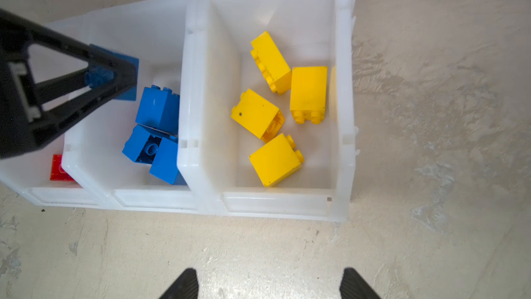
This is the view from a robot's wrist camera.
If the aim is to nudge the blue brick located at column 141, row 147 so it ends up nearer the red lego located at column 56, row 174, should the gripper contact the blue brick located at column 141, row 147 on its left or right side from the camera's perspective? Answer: Right
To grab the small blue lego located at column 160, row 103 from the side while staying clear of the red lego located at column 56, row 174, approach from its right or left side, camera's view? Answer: Right
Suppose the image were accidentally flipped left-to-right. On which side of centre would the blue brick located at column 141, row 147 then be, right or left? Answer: Right
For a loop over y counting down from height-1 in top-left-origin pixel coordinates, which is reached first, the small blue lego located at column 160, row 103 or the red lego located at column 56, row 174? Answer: The red lego
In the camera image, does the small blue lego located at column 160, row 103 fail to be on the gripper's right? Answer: Yes
